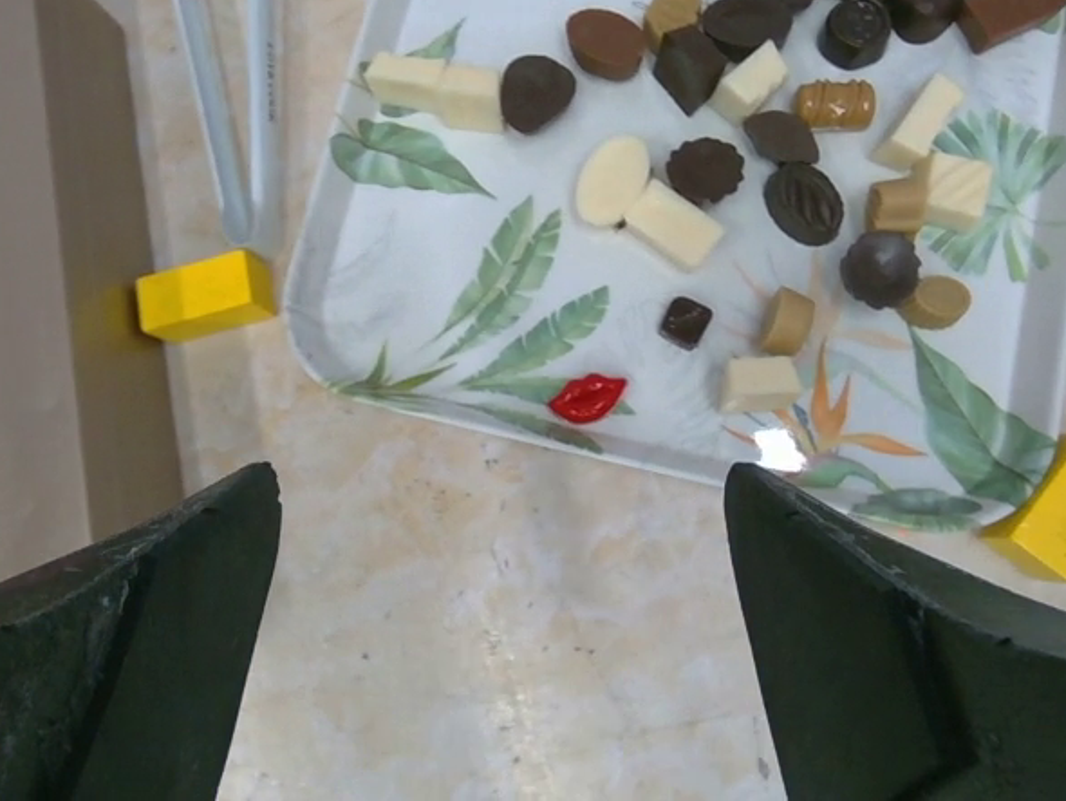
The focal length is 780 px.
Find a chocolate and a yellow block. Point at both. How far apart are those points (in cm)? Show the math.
Chocolate: at (801, 194), depth: about 31.1 cm
Yellow block: at (1050, 537), depth: about 27.2 cm
Difference across the image: about 14.9 cm
Depth difference = 31.1 - 27.2 = 3.9 cm
Distance = sqrt(difference across the image^2 + depth difference^2) = sqrt(14.9^2 + 3.9^2) = 15.4 cm
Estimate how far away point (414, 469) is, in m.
0.330
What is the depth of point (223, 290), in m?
0.329
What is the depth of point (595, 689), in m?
0.303
